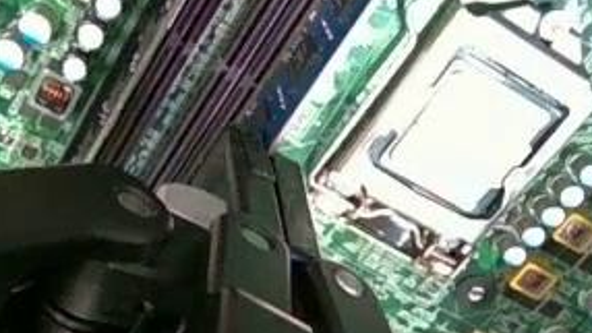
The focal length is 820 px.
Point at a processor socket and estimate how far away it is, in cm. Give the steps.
Location: (477, 108)
Edges: (404, 217), (526, 34)
Size in the image = sqrt((526 - 404)**2 + (217 - 34)**2) = 220 px
Real size ~ 5.5 cm
Depth = focal length * real size / size in the image = 820 * 5.5 / 220 = 20.5 cm
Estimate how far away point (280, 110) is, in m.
0.206
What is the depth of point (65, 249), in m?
0.106
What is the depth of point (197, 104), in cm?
20.8
